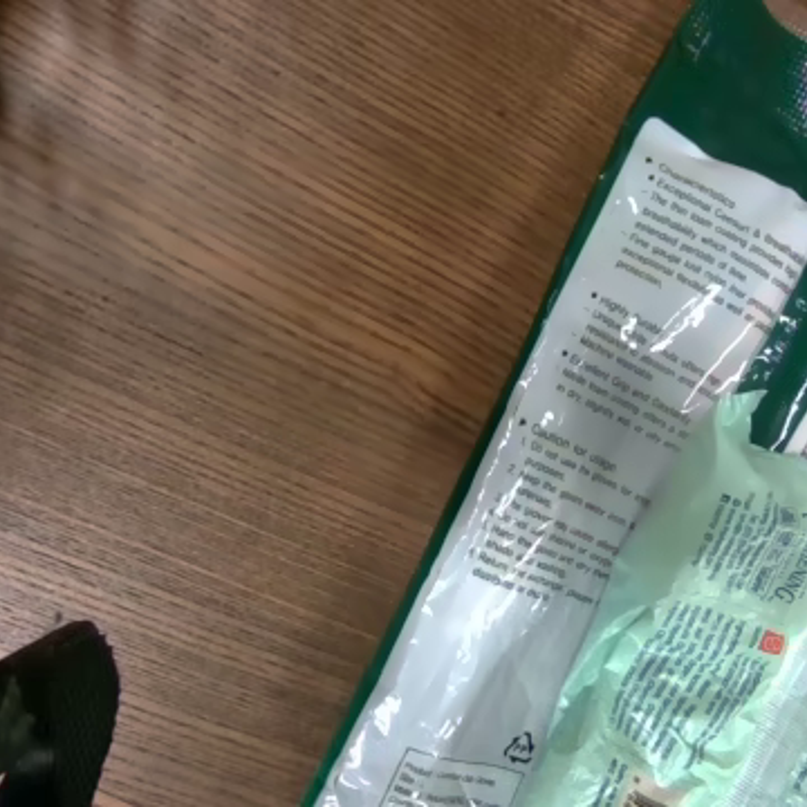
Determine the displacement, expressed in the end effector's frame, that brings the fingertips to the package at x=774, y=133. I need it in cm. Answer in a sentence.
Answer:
The fingertips will meet the package at x=774, y=133 after a gripper-frame move of 6.9 cm right, 5.4 cm up and 12.1 cm forward.
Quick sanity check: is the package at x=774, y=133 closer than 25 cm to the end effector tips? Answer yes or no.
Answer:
yes
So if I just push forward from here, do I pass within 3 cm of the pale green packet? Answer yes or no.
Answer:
no
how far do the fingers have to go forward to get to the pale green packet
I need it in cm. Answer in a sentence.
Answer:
The axial distance from the jaws to the pale green packet is 5.1 cm.
